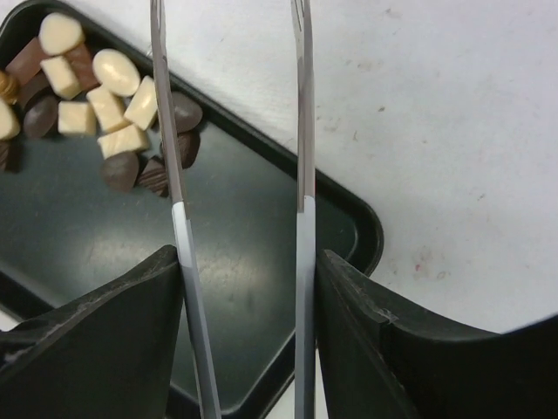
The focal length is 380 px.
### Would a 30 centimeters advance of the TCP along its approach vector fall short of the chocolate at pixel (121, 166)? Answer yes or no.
No.

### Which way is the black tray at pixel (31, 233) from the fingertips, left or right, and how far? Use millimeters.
Left 190 millimeters.

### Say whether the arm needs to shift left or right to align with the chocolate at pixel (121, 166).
Left.

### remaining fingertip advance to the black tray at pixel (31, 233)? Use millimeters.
113 millimeters.

